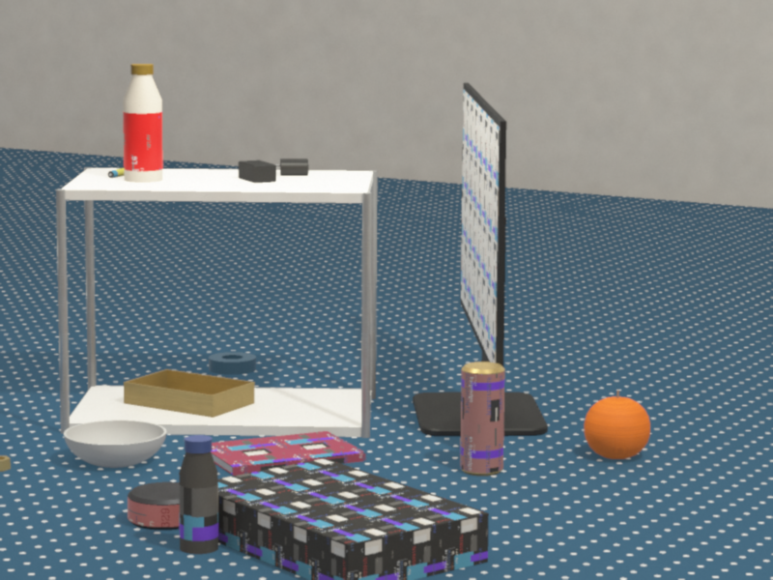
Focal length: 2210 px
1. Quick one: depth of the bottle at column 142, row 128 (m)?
The camera sees the bottle at column 142, row 128 at a depth of 2.93 m.
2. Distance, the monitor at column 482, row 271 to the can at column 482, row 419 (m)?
distance from the monitor at column 482, row 271 to the can at column 482, row 419 is roughly 0.28 m
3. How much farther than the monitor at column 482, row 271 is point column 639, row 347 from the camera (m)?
Measured from the camera, point column 639, row 347 sits behind the monitor at column 482, row 271 by 0.58 m.
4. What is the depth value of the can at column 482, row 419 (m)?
The can at column 482, row 419 is at a depth of 2.71 m.
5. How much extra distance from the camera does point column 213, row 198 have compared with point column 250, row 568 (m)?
The additional distance from the camera to point column 213, row 198, beyond point column 250, row 568, is 0.51 m.
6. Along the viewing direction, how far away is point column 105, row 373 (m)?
Point column 105, row 373 appears at a camera distance of 3.28 m.
